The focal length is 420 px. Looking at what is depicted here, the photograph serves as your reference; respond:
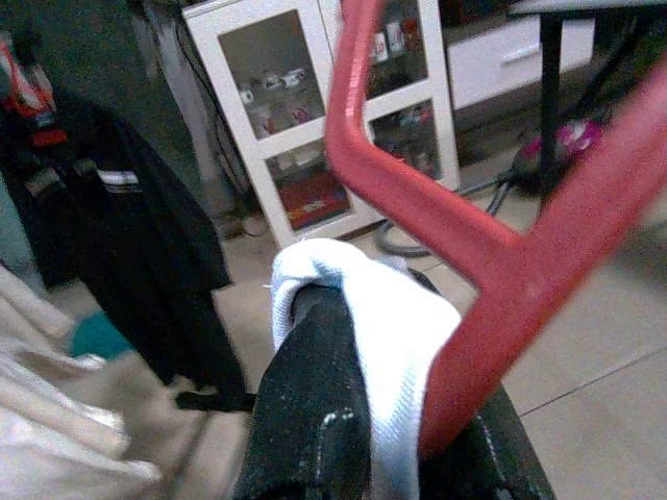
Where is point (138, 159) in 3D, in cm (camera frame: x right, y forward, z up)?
(-31.2, 66.8, 13.5)

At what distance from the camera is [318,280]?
8.5cm

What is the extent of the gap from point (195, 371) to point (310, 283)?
974 mm

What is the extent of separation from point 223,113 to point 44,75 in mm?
620

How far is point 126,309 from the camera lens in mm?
840

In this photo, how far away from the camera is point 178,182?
724 millimetres

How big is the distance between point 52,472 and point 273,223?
3.481 feet

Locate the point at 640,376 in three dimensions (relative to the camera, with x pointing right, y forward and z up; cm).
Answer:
(62.1, 85.9, -26.8)

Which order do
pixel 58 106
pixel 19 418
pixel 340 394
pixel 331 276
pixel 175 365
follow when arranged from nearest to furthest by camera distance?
pixel 340 394
pixel 331 276
pixel 19 418
pixel 58 106
pixel 175 365

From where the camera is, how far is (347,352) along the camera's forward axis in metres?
0.061

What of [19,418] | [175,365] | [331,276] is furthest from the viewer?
[175,365]

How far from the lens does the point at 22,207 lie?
0.744m

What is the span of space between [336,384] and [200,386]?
105.2cm

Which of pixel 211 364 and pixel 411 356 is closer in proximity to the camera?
pixel 411 356

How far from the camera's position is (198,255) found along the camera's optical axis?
72.5 centimetres

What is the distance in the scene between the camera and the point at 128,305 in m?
0.836

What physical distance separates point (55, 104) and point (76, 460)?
0.522m

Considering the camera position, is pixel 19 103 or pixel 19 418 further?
pixel 19 103

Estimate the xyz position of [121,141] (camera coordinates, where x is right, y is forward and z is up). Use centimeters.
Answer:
(-33.3, 65.5, 16.2)

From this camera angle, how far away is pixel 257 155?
4.501 ft

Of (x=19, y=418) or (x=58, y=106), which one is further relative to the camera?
(x=58, y=106)

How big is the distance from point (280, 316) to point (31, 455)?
0.533 m

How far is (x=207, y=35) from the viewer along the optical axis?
1.170m
